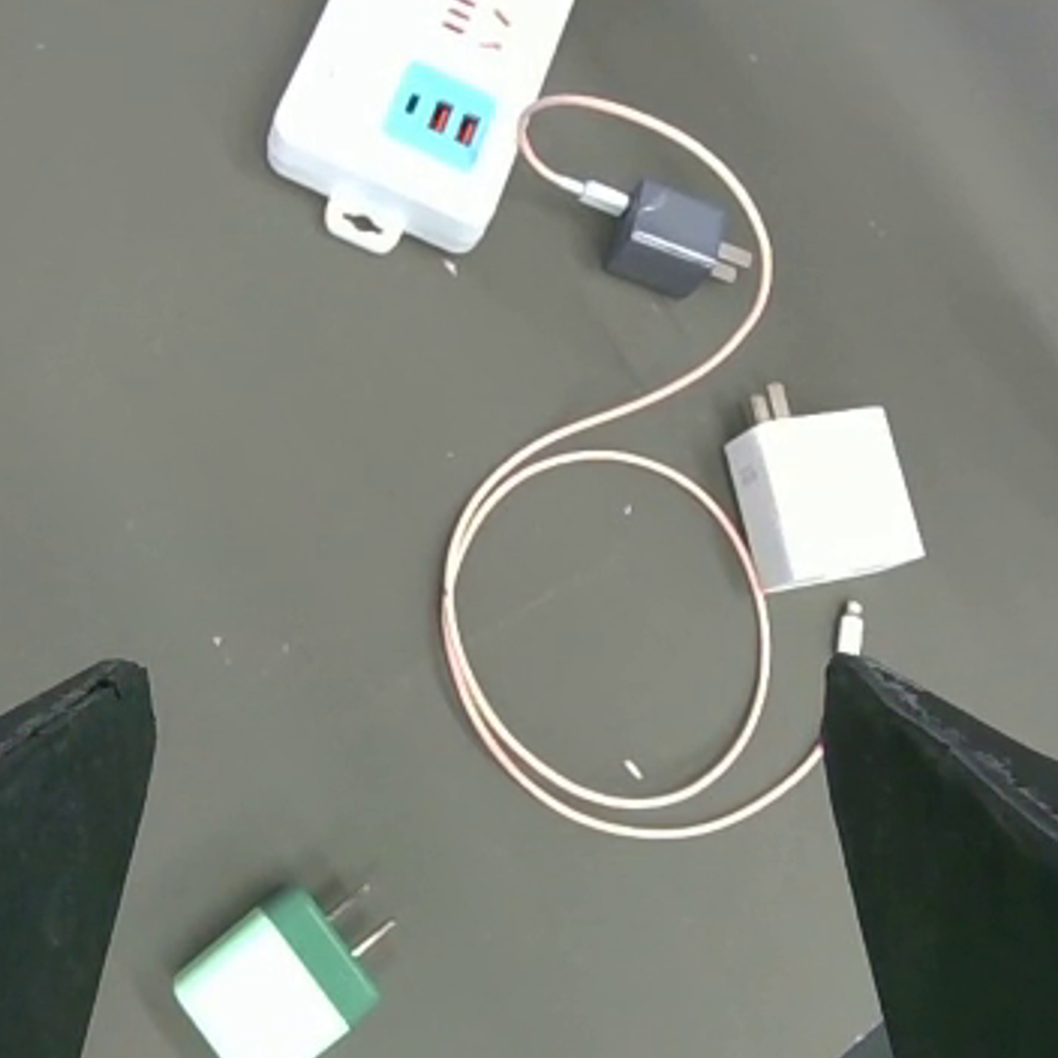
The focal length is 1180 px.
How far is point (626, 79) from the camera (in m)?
0.461
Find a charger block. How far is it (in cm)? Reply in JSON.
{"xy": [437, 37], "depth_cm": 40.7}
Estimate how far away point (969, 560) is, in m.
0.451
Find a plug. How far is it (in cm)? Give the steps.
Pixel: (671, 247)
Edge pixels: (644, 284), (678, 191)
Apparent size = √((678 - 644)² + (284 - 191)²) = 99 px
Actual size ≈ 3.4 cm
Distance from the camera = focal length × actual size / apparent size = 1180 × 3.4 / 99 = 40.5 cm
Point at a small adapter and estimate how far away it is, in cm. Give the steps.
Pixel: (816, 476)
Edge pixels: (803, 415), (844, 578)
Apparent size = √((844 - 803)² + (578 - 415)²) = 168 px
Actual size ≈ 5.9 cm
Distance from the camera = focal length × actual size / apparent size = 1180 × 5.9 / 168 = 41.4 cm
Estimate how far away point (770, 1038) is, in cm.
38.6
